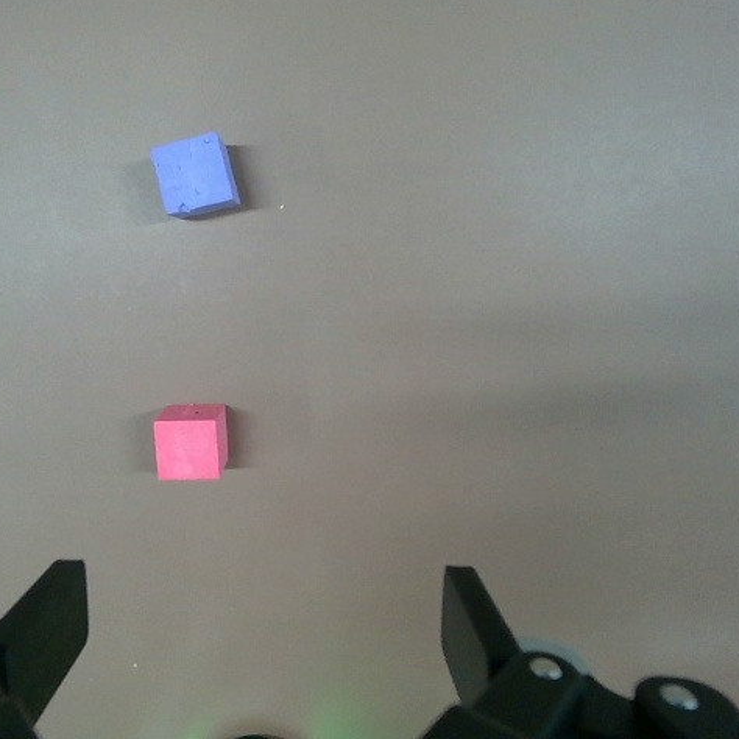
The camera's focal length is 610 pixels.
Question: Find: distance between gripper tips and the blue block at x=194, y=169. Use inches. Leave out the unit.
Answer: 17.5

